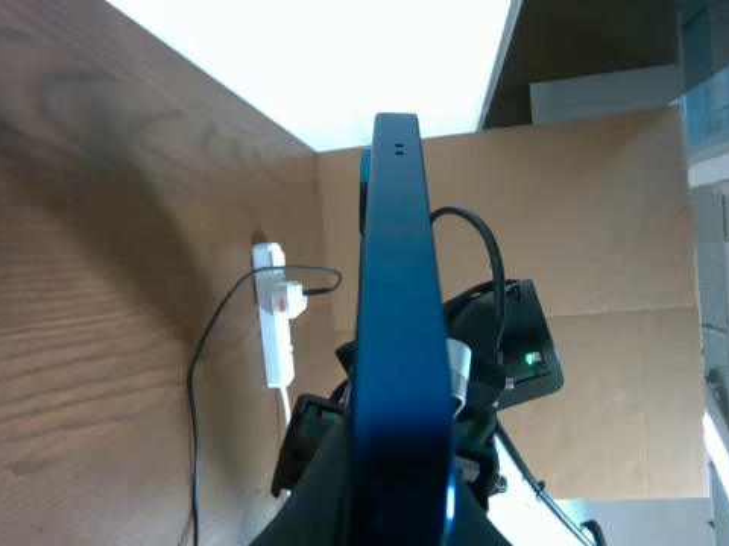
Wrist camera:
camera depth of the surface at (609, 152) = 98.1 centimetres
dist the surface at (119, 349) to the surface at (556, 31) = 96.7 centimetres
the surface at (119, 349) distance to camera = 40.5 centimetres
